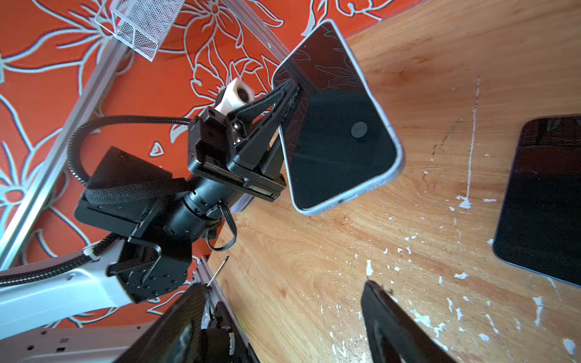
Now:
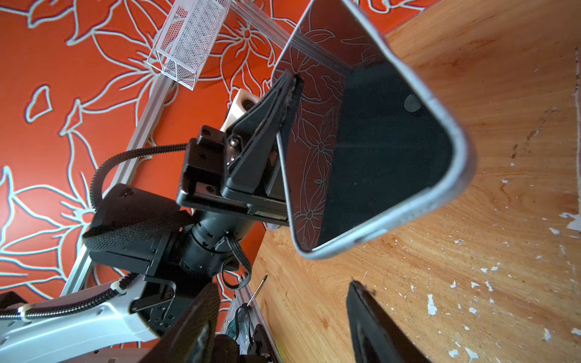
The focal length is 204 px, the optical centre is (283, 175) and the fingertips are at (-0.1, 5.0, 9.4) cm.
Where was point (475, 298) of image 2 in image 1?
[399, 259]
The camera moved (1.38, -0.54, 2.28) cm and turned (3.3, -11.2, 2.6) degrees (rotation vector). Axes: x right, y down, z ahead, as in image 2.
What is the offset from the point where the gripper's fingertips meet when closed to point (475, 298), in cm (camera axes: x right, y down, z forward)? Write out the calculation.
Same point in image 1: (399, 259)
Lens distortion: small
Corrected for the turn = (399, 259) rotated by (-3.3, 11.2, -2.6) degrees = (469, 280)
Parallax in y = 280 − 298 = -18 px
Pixels from centre = 280 − 175 = 105 px
Depth = (focal length × move down − pixels from centre × move ahead) / parallax = (204 × (-0.54) − 105 × 2.28) / (-18) = (-110.16 − 239.4) / (-18) = -349.56 / (-18) = 19.4 cm
Right of the camera ≈ 18.3 cm
Down from the camera ≈ 11.0 cm
From the fingertips = (right, down, depth) − fingertips = (18.3, 11.0, 19.4) − (-0.1, 5.0, 9.4) = (18.4, 6.0, 10.0) cm
Would closing now pinch that exact spot? no
